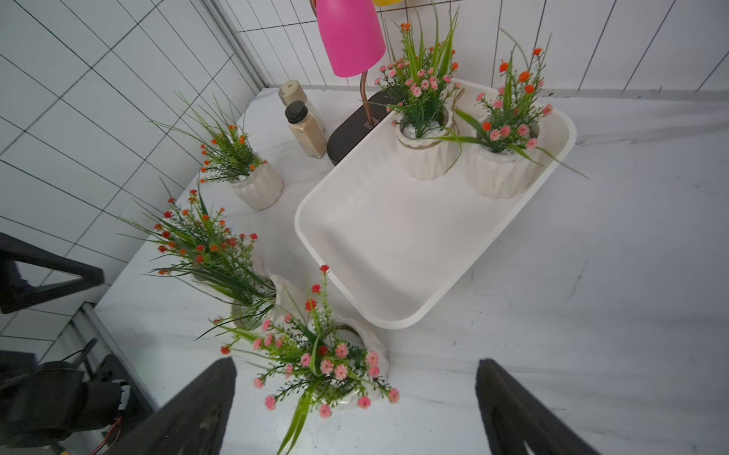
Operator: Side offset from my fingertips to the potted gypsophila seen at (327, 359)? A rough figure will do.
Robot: left: 2cm
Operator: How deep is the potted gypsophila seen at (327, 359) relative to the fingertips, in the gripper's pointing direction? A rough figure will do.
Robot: 8cm
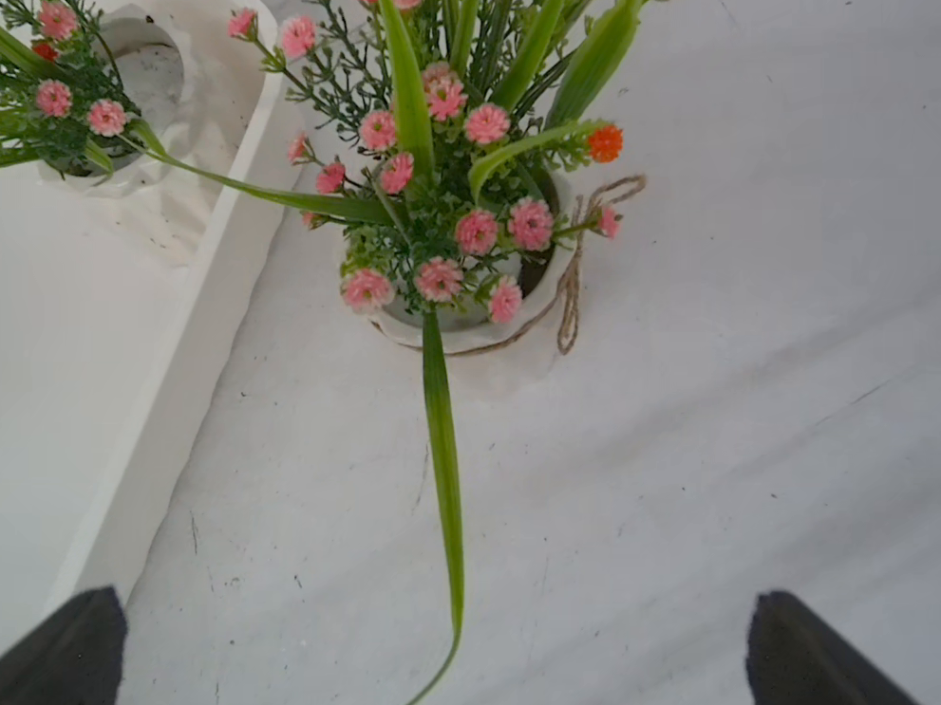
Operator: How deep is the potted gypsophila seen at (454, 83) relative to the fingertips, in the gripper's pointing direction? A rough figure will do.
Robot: 10cm
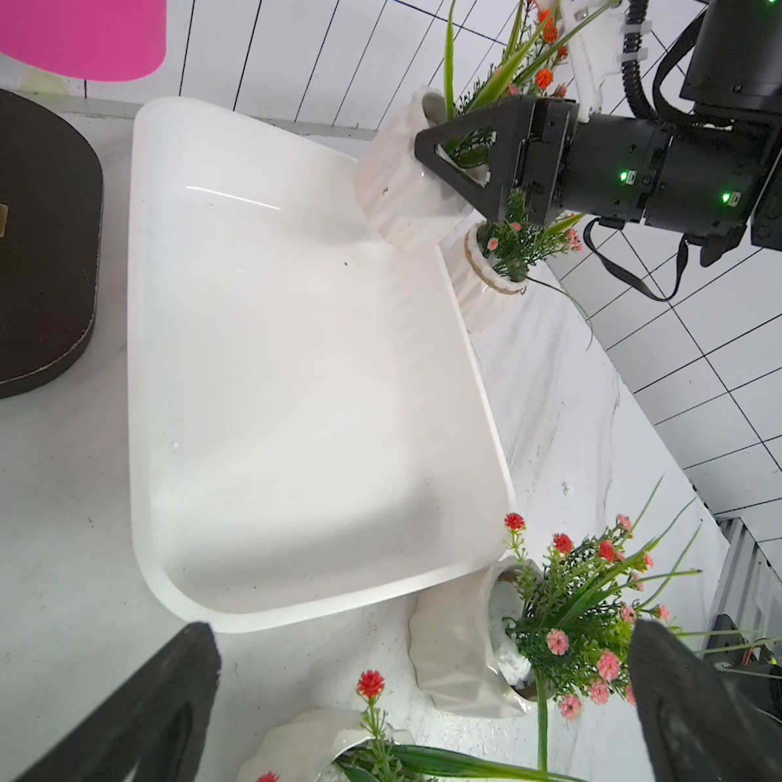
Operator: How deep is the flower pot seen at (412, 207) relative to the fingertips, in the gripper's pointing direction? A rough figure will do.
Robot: 30cm
